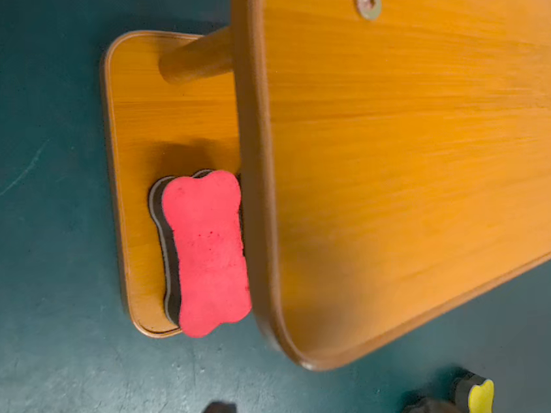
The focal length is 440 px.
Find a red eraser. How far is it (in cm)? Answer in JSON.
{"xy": [202, 201], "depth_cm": 20.2}
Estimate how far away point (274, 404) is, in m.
0.264
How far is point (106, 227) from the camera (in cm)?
20.2
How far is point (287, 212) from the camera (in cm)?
9.3
